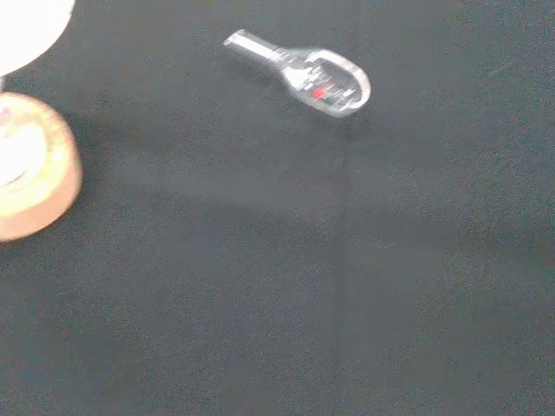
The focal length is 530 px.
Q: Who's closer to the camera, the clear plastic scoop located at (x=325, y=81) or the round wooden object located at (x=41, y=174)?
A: The round wooden object.
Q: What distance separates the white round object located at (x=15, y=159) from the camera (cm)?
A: 28.4 cm.
